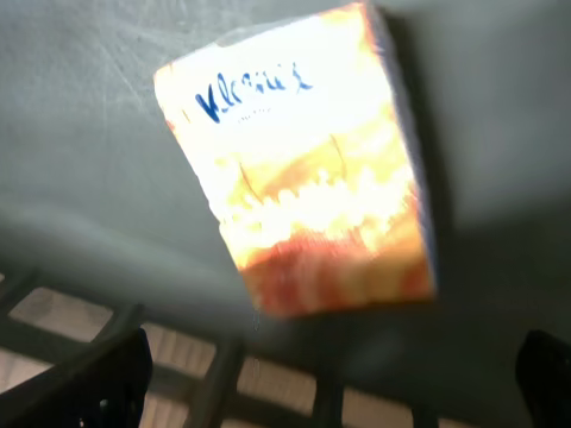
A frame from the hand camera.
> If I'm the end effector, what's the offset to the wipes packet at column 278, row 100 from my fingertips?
11 mm left, 57 mm up, 21 mm forward
